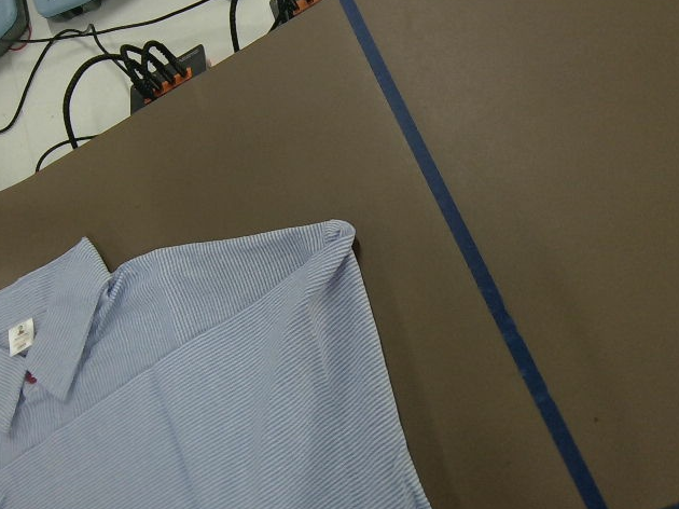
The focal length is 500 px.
[request] Quick one: depth of the point at (3,23)?
[A] 176 cm
[B] 60 cm
[C] 103 cm
[reply] B
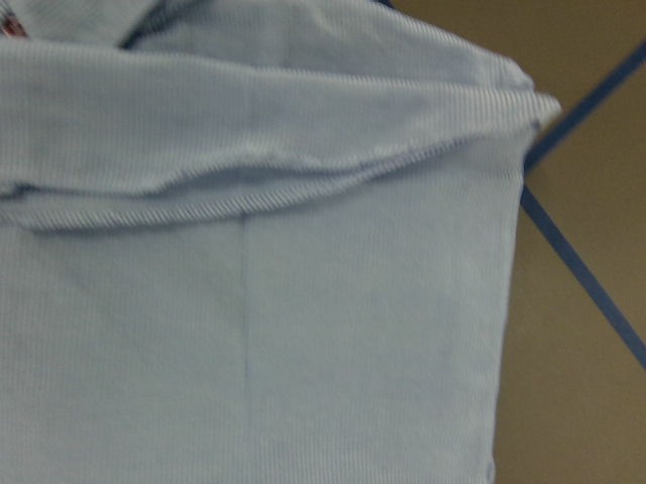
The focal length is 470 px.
[request] Quick one: depth of the point at (275,56)?
[A] 25 cm
[B] 13 cm
[C] 7 cm
[reply] A
